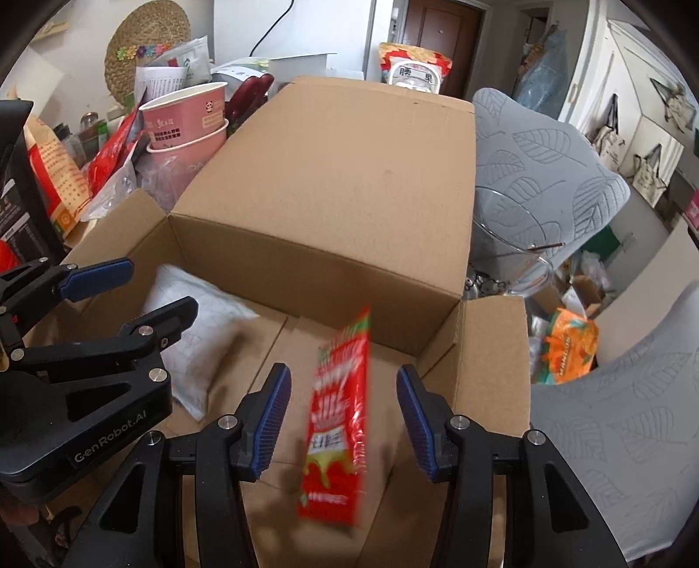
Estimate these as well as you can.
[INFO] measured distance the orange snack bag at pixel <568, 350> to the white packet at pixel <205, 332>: 1.284 metres
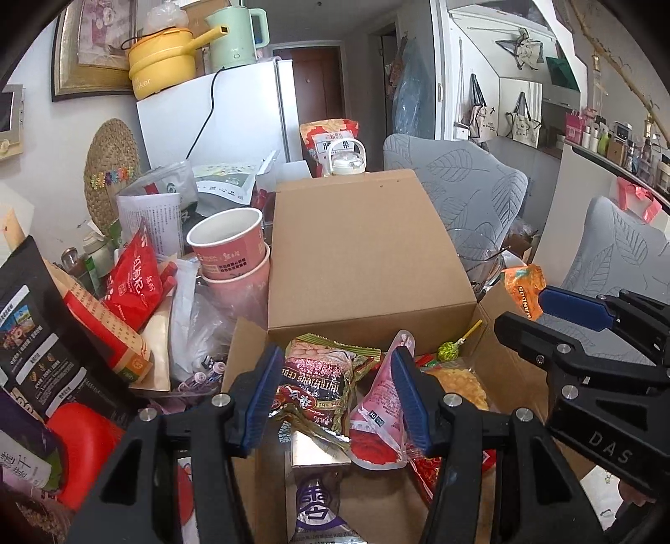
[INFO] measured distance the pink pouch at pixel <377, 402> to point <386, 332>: 0.087 metres
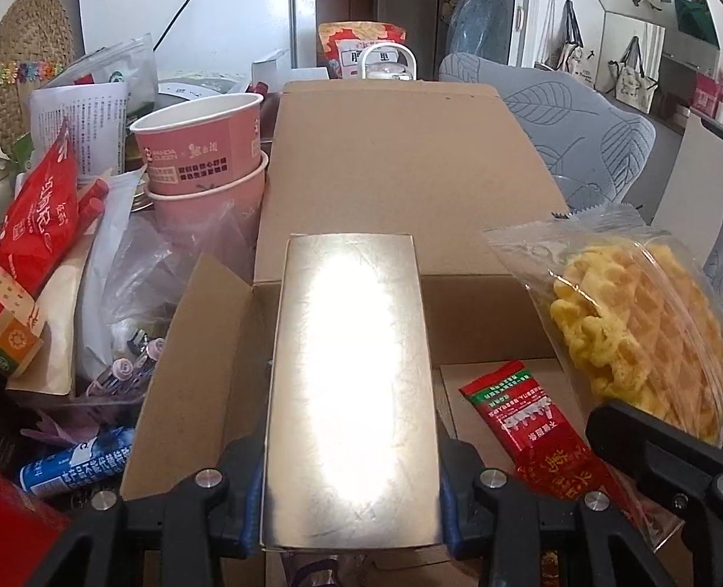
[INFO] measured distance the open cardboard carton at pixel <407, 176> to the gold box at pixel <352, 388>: 0.190 metres
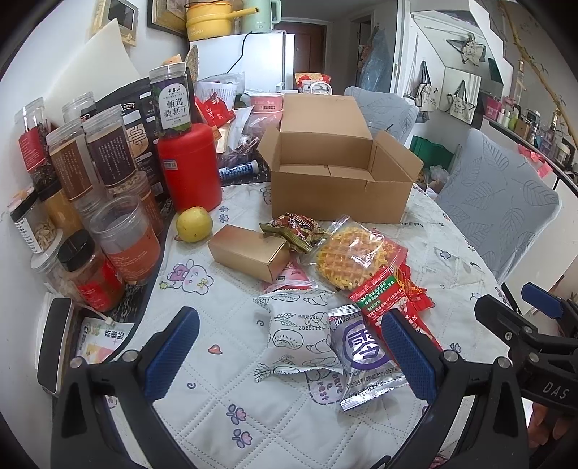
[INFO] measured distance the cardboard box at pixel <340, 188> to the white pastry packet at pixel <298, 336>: 0.222 metres
